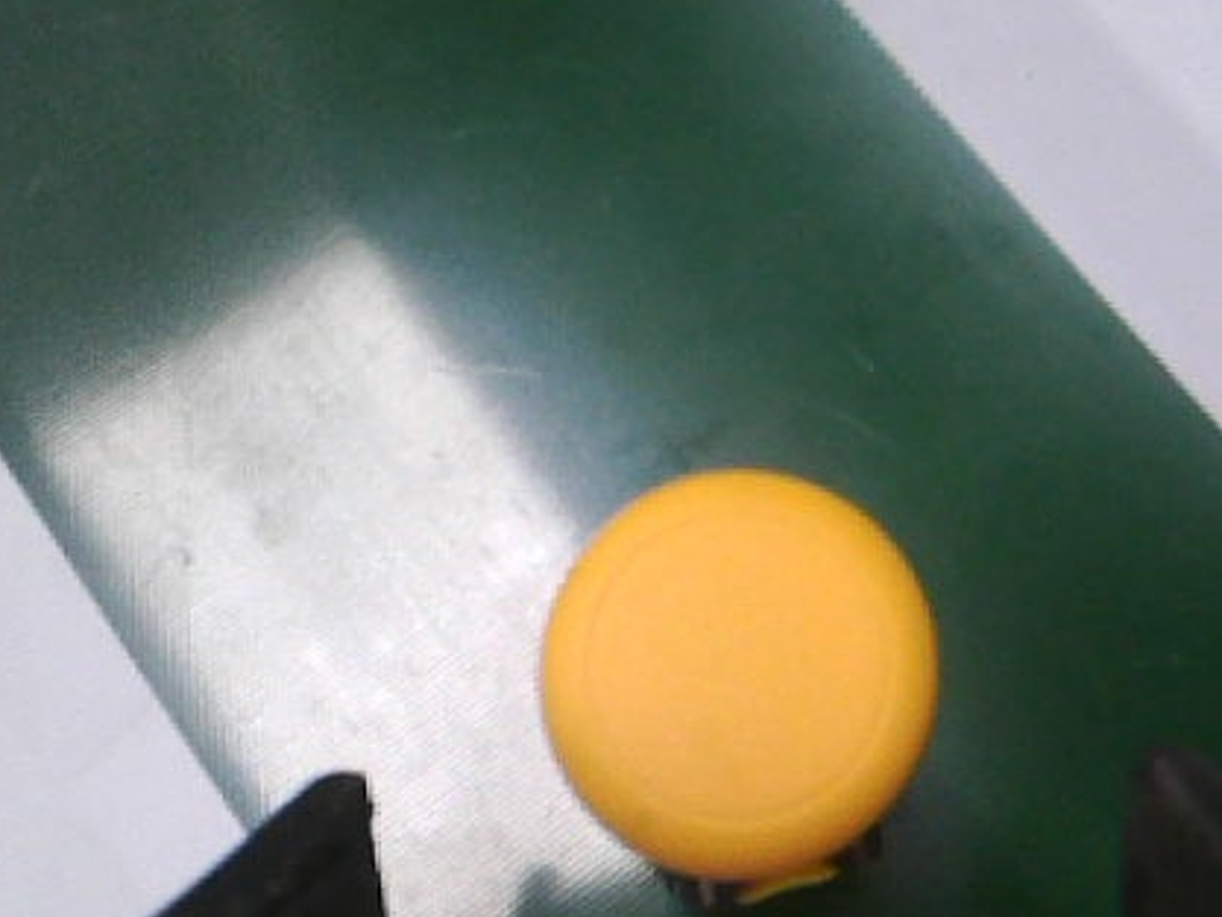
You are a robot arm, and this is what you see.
please estimate depth for the yellow cap
A rough figure will do.
143 mm
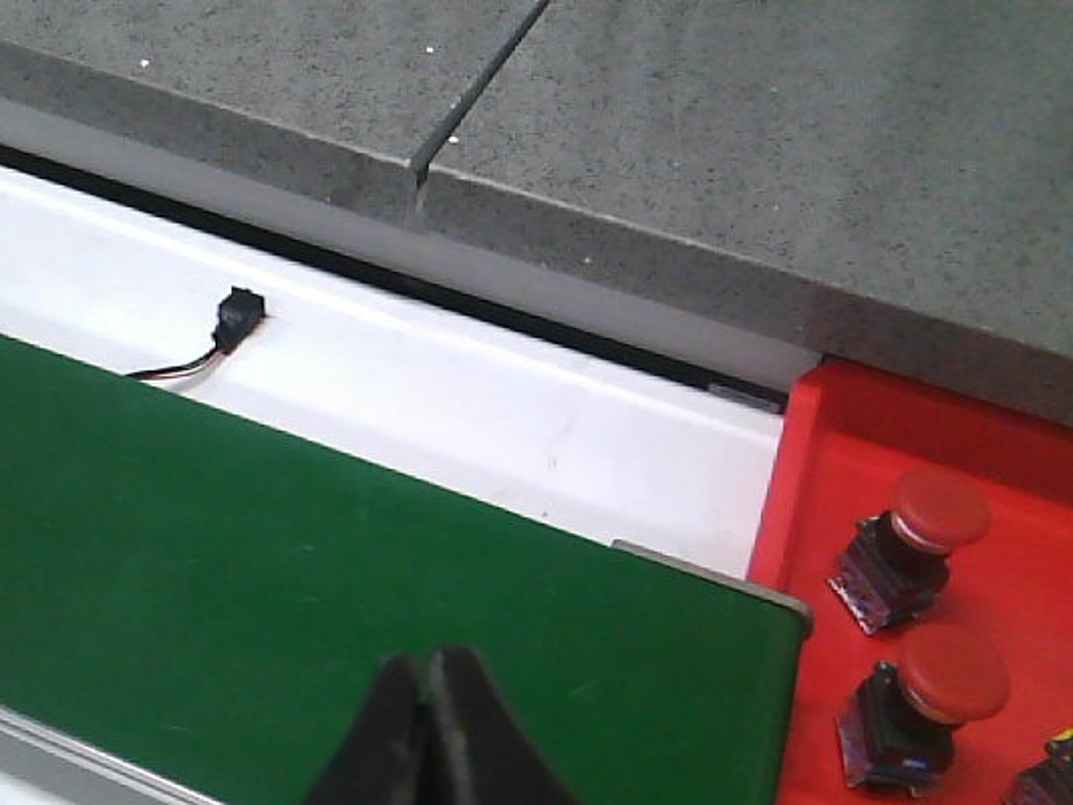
please estimate depth for the red button at [955, 675]
A rough figure will do.
347 mm
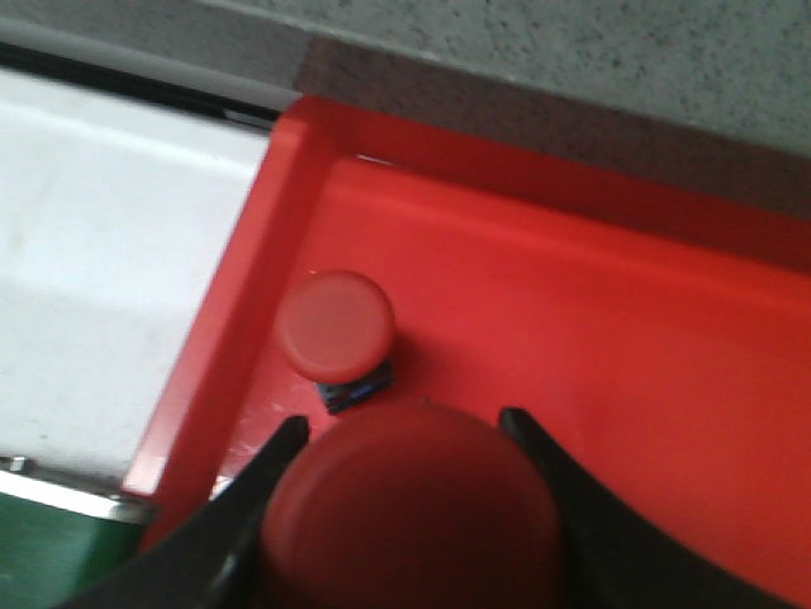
please estimate depth for the red button at [336, 316]
A rough figure will do.
200 mm
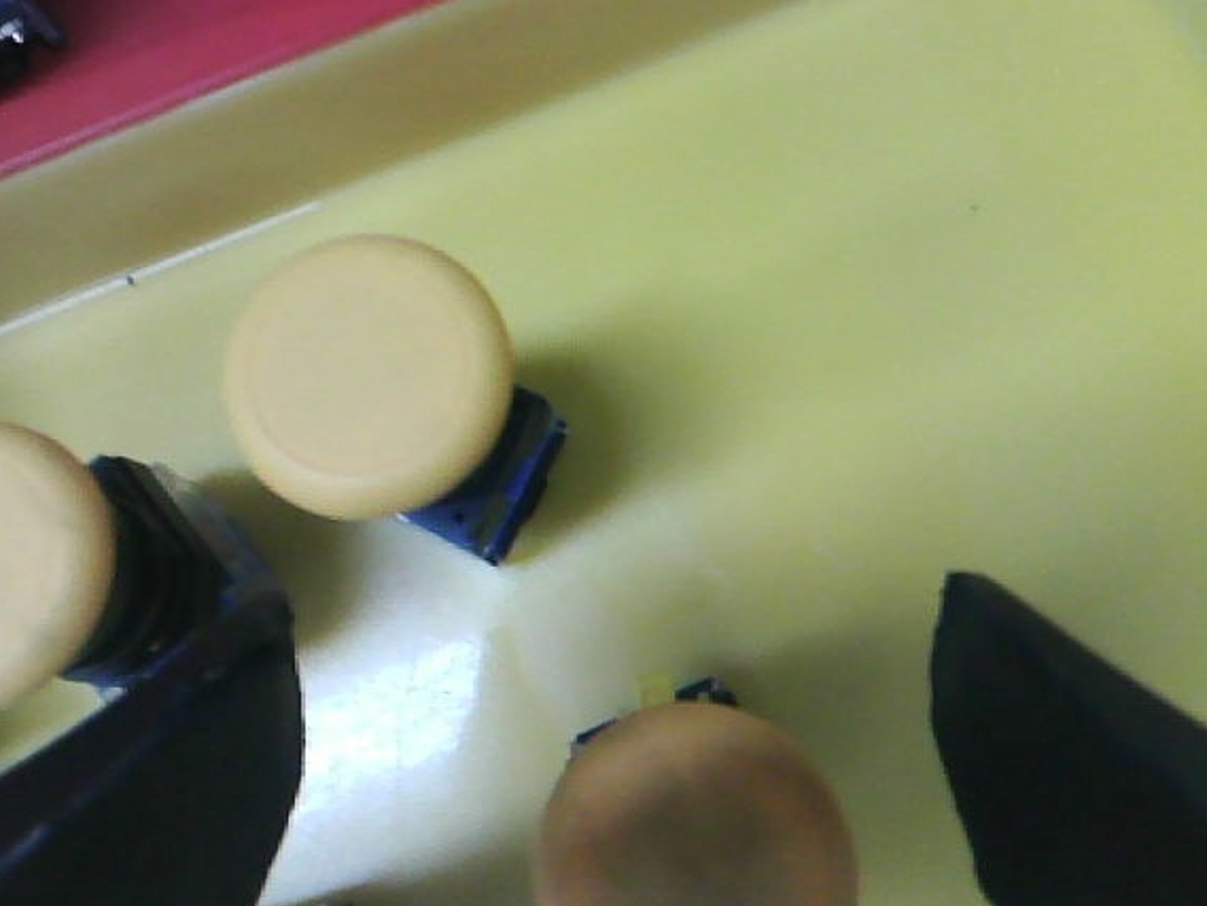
please estimate depth for the yellow tray
A rough figure will do.
221 mm
